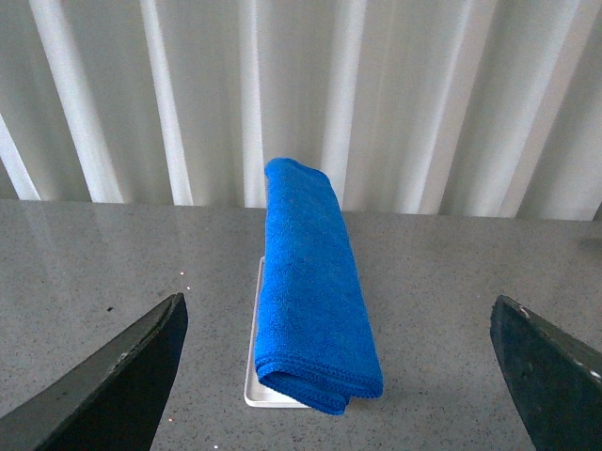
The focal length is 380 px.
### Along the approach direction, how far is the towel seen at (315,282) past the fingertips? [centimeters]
19.9

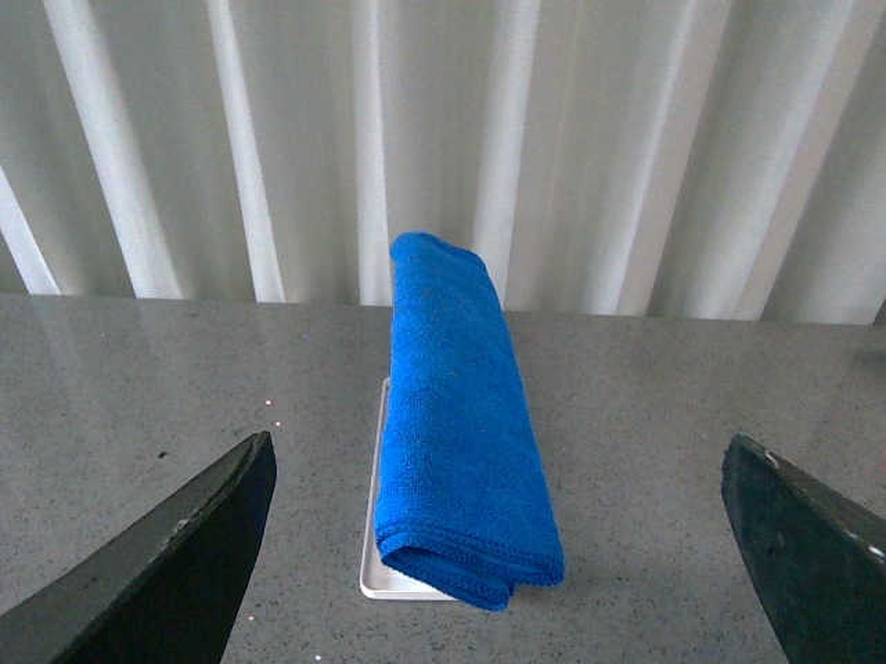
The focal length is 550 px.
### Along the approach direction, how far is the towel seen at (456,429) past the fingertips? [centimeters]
18.7

